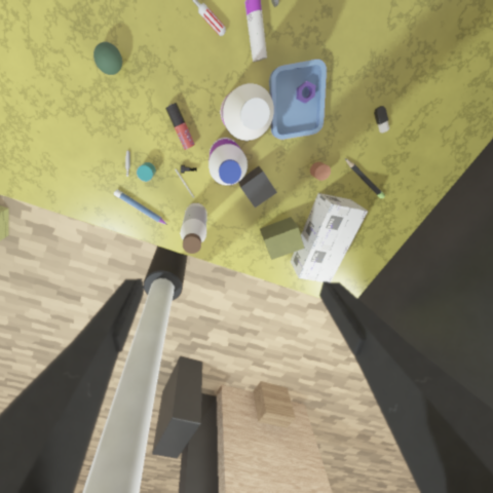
> How much does the wrist need to advance for the fingertips to be even with the bolt near (187, 168)?
1. 38.1cm 2. 154.2cm 3. 76.7cm
1. 38.1cm
> Along the gripper's forward direction, how far do the fingertips have left to the cylinder?
1. 36.2cm 2. 18.3cm
1. 36.2cm
> Determine how far the end effector tips are from the battery near (180, 125).
1. 21.1cm 2. 68.0cm 3. 37.9cm 4. 11.7cm
3. 37.9cm
> What do the fingertips have to move, sideways, up/down and forward/back, to reach the bottle near (249, 112)?
1. left: 3.0cm; up: 6.6cm; forward: 21.4cm 2. left: 3.0cm; down: 6.6cm; forward: 21.4cm 3. right: 3.0cm; down: 6.6cm; forward: 21.4cm 4. right: 3.0cm; up: 6.6cm; forward: 21.4cm
4. right: 3.0cm; up: 6.6cm; forward: 21.4cm
> Could you estimate how far the cube near (257, 186) is from the fingertips of the gripper?
1. 35.7cm 2. 20.8cm 3. 12.2cm 4. 7.1cm
1. 35.7cm
